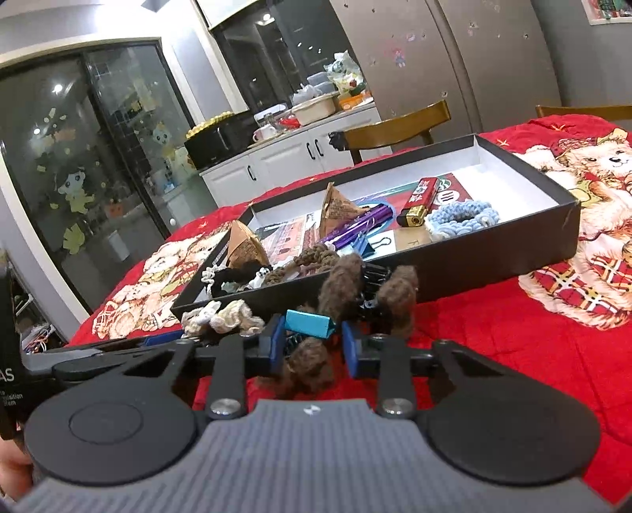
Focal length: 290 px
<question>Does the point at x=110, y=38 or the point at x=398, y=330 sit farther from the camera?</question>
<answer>The point at x=110, y=38</answer>
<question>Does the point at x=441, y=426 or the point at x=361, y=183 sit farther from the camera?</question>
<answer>The point at x=361, y=183</answer>
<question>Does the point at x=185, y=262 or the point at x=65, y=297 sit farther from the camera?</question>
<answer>The point at x=65, y=297</answer>
